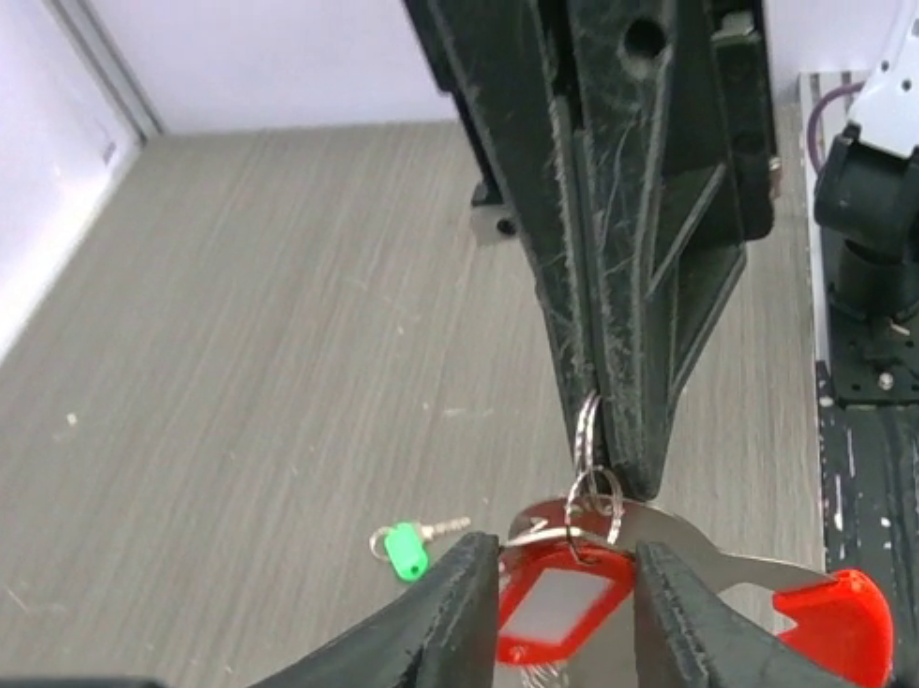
Which direction, right or left, in the camera's frame, would you tell someone to slide the green-headed key near (406,548) so it sits level with the gripper side to side?
=> Right
After exchanging the positions of the green-headed key near (406,548) and the red curved strip near (837,621), would the camera see the red curved strip near (837,621) as the more distant of the two?
=> Yes
If I want to set a napkin beside the red-and-white tag near (554,612) on the side facing the red curved strip near (837,621), which side of the red-and-white tag near (554,612) is that in the image, right or left?
=> Right
Reading the camera's view from left to right, is the gripper reached after the green-headed key near (406,548)?
=> Yes
If the red curved strip near (837,621) were shoved sideways into the red-and-white tag near (554,612), which side of the red curved strip near (837,621) would take the hit, right or left, as the camera sees it?
=> Left
